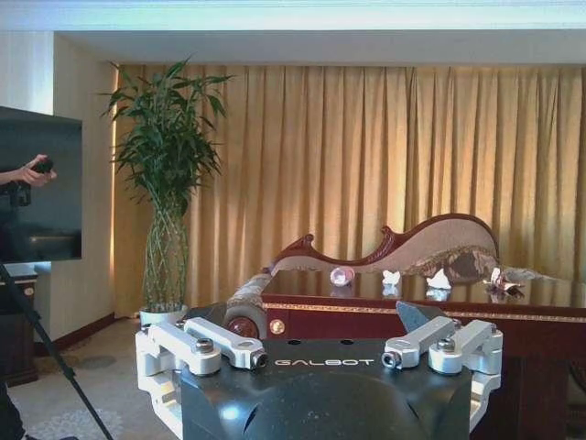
Q1. Along the viewing direction, how far away is point (483,198)? Roughly is fine.
A1. 3.1 m

Q2. Work out how far the curtain @ (366,164) is from the camera's viewpoint. Roughly is fine.
A2. 3.2 m

Q3. the camera and the tabletop @ (431,297) more than 2 m apart?
A3. no

Q4. Point (186,221) is how far from the camera? Roughly is fine.
A4. 3.3 m

